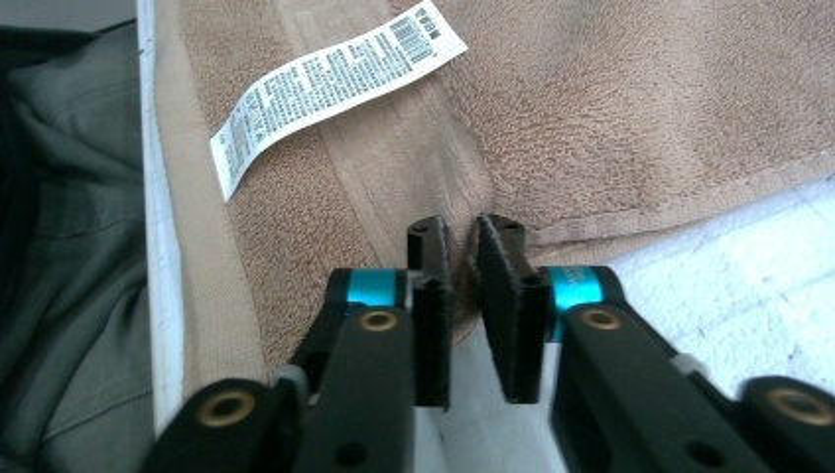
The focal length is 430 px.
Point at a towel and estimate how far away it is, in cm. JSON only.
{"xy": [621, 115], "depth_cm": 12.6}
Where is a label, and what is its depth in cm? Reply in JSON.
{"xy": [363, 67], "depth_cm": 16.6}
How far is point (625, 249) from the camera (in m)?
0.109
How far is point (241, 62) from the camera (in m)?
0.183
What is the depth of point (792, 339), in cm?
10.6
